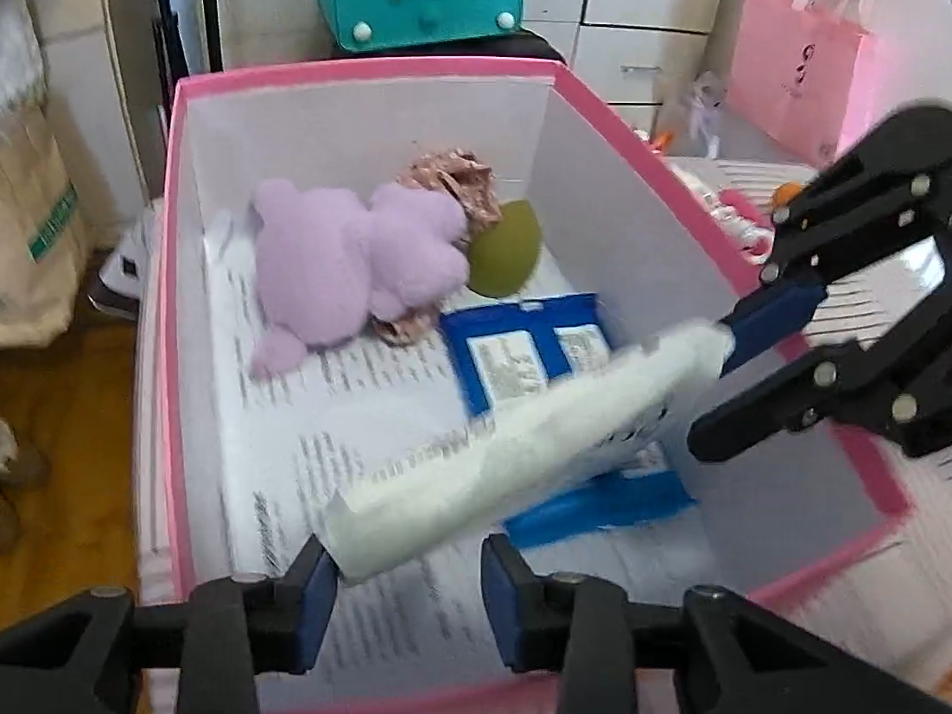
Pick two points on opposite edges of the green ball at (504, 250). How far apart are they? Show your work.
Real size ≈ 4.8 cm
Edge pixels: (504, 203), (504, 297)
Apparent size = 297 - 203 = 94 px
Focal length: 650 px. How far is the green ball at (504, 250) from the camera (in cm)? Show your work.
Depth = focal length × real size / apparent size = 650 × 4.8 / 94 = 33.2 cm
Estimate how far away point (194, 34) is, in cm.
91.2
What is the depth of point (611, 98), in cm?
117.5
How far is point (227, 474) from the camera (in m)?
0.255
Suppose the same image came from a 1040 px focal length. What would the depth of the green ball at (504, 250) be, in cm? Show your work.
Depth = focal length × real size / apparent size = 1040 × 4.8 / 94 = 53.1 cm
